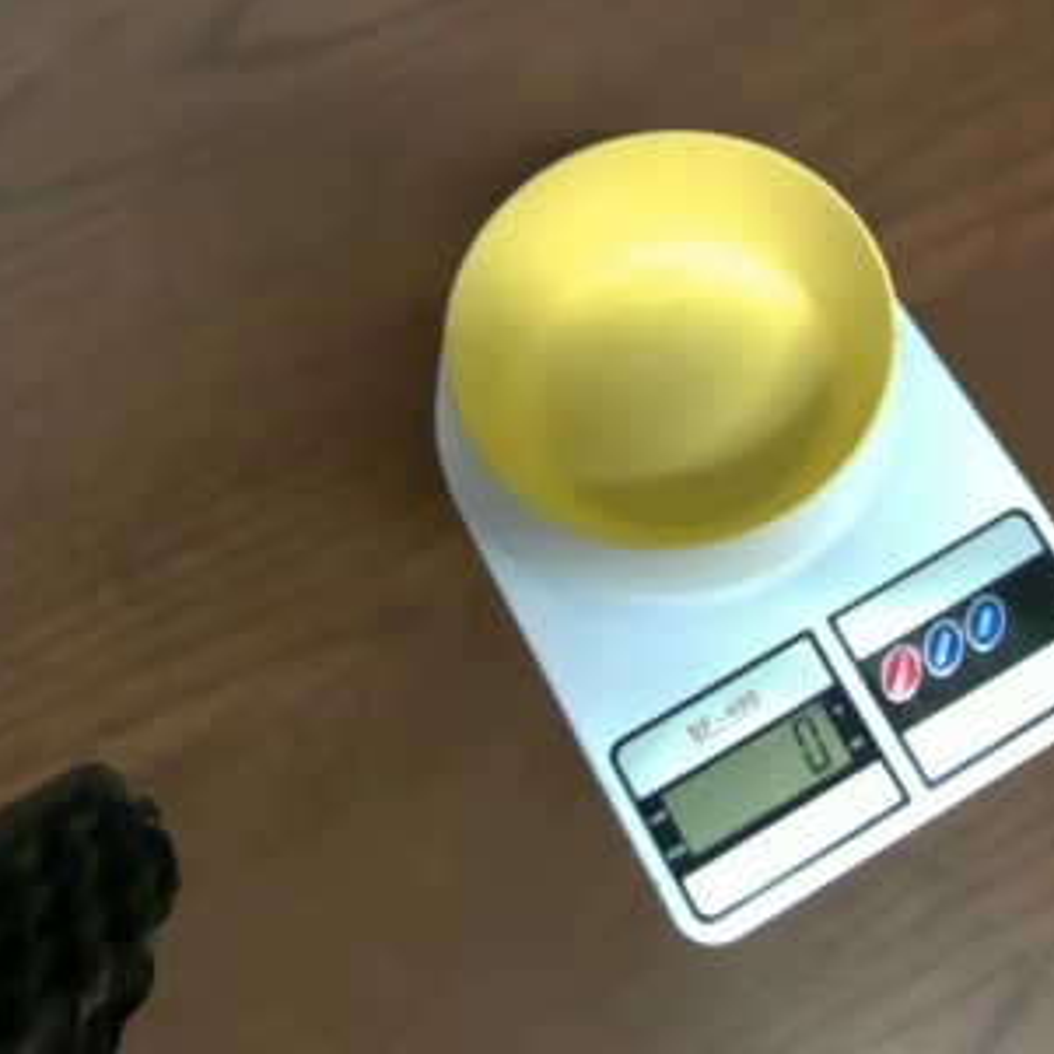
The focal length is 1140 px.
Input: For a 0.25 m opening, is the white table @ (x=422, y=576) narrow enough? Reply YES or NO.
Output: no white table in this image
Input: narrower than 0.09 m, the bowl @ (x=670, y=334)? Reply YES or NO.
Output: NO
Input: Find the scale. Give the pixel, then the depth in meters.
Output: (x=775, y=740), 0.32 m
